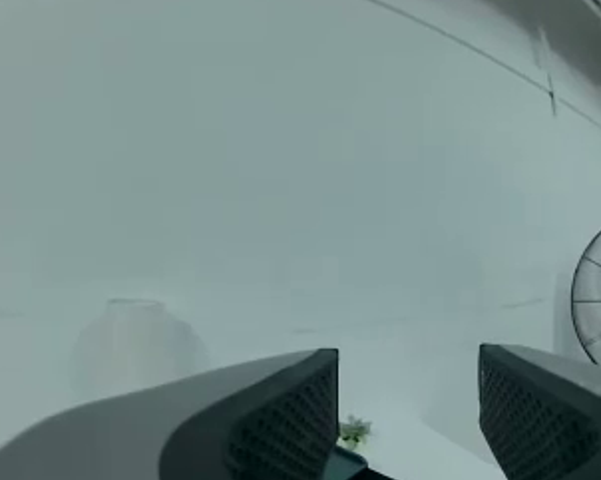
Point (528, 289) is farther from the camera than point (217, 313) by 224 mm.
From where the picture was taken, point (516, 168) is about 1016 mm away.
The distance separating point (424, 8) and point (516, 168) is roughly 820 mm.
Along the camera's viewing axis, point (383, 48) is 908 mm out.
